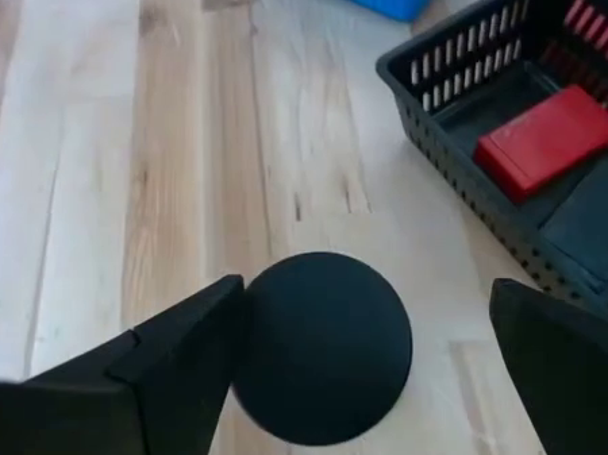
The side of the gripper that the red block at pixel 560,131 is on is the right.
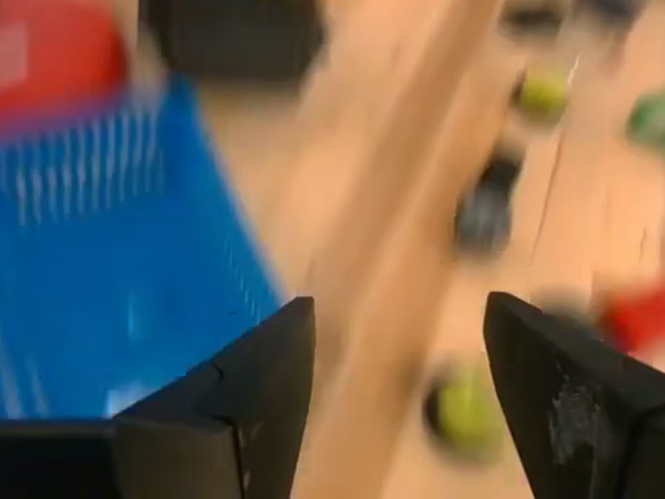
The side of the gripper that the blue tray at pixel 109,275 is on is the left.
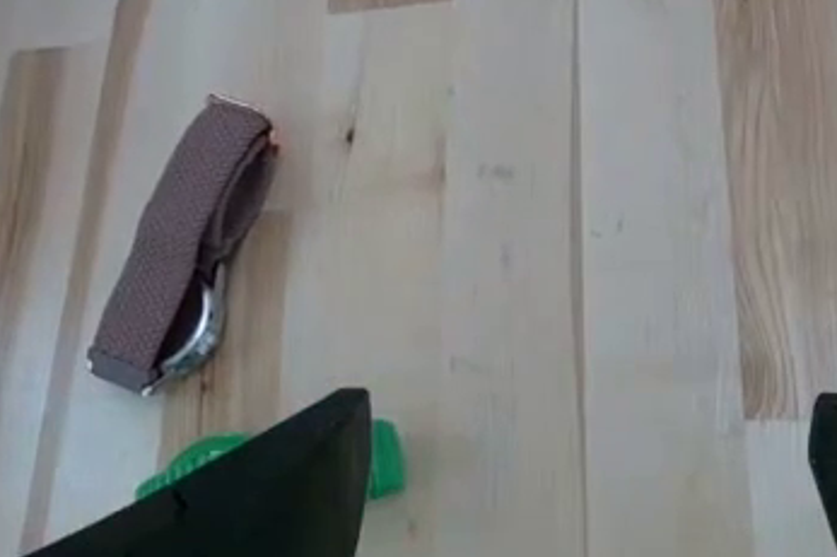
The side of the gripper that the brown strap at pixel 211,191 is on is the left.
